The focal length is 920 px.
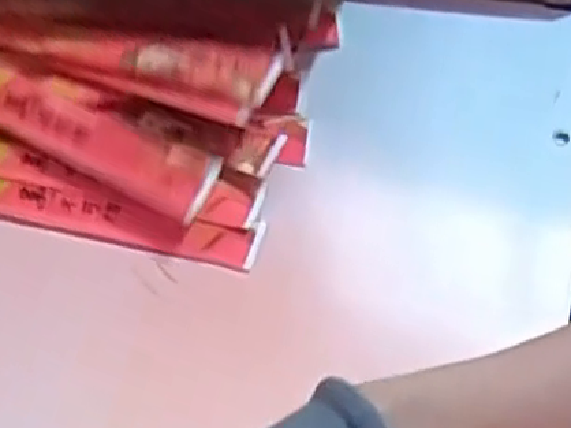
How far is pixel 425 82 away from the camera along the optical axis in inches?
24.29

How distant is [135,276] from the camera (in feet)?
1.630

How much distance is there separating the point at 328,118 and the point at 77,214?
0.209 metres

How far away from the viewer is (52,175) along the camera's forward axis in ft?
1.736

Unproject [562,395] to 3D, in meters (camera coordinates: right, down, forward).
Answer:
(0.104, 0.069, 0.337)

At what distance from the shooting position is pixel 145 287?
49.2 cm

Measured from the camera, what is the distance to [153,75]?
1.715ft

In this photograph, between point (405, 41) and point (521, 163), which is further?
point (521, 163)

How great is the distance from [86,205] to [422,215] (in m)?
0.285

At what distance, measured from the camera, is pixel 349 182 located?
69.4 centimetres

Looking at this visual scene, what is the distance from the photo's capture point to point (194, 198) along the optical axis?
0.477 meters

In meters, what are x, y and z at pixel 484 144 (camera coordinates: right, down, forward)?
(0.144, -0.050, 0.650)

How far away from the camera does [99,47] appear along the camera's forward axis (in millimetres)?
536

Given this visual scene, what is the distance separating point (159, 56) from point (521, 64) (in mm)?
235

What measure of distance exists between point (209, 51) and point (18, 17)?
149 millimetres

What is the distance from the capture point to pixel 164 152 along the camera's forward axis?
1.649ft

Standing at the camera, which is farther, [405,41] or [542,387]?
[405,41]

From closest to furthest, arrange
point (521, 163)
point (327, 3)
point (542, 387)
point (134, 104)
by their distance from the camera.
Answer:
point (542, 387) → point (134, 104) → point (327, 3) → point (521, 163)

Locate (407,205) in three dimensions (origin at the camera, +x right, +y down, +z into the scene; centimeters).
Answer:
(9.4, -0.6, 70.1)

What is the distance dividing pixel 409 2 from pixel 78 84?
0.208 metres

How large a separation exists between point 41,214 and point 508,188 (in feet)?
1.102

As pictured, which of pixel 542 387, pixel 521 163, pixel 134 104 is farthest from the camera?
pixel 521 163
